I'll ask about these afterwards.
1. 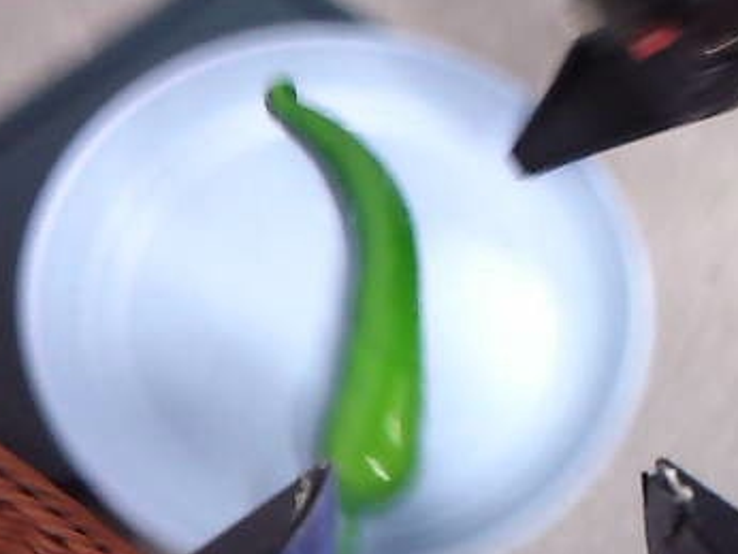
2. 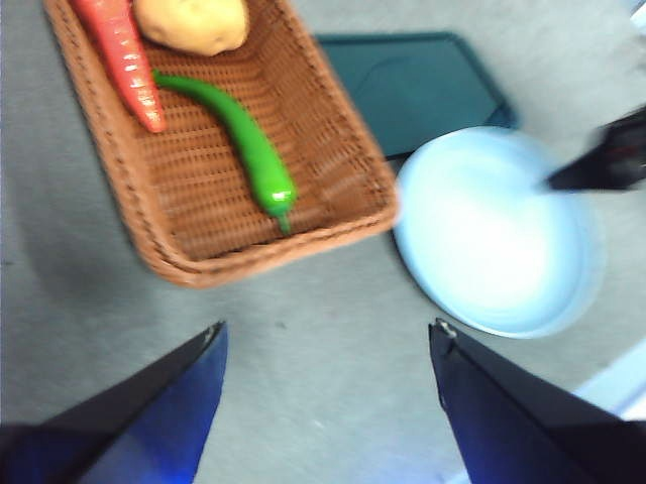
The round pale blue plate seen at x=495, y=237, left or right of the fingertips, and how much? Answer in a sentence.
Measured left/right from the fingertips, the round pale blue plate seen at x=495, y=237 sits 0.163 m to the right.
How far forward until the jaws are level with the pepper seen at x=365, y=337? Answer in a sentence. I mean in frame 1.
The along-axis distance from the fingertips to the pepper seen at x=365, y=337 works out to 0.209 m.
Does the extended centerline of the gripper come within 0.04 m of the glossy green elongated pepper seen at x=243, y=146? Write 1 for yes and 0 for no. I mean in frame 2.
0
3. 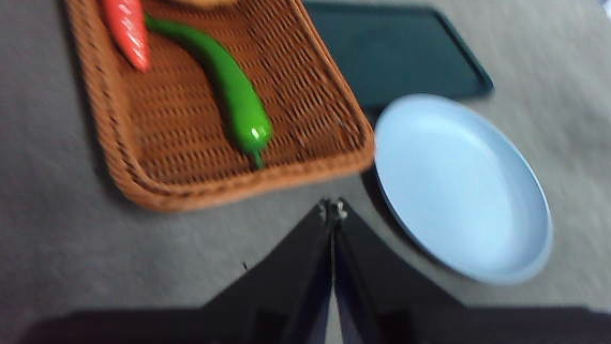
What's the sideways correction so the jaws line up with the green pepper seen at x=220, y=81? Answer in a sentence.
The off-center distance of the green pepper seen at x=220, y=81 from the gripper centerline is 0.092 m to the left.
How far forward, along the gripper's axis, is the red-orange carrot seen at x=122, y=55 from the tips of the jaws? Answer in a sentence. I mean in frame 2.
The approach-axis offset between the TCP and the red-orange carrot seen at x=122, y=55 is 0.251 m.
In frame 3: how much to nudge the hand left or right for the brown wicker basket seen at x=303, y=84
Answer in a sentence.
In the left-right direction, the brown wicker basket seen at x=303, y=84 is displaced from the claw by 0.027 m to the left.
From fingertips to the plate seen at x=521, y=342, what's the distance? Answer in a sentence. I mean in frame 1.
The distance separating the plate seen at x=521, y=342 from the fingertips is 0.297 m.
